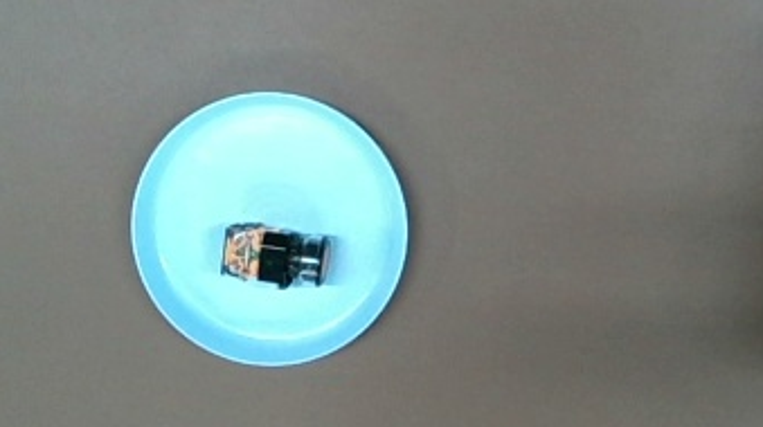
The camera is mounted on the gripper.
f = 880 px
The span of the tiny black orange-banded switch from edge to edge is 3.5 centimeters.
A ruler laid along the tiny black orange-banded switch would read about 7.0 centimeters.
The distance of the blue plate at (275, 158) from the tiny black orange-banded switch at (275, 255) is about 6.8 centimeters.
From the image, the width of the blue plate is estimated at 18.7 centimeters.
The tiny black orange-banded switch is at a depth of 57.3 centimeters.
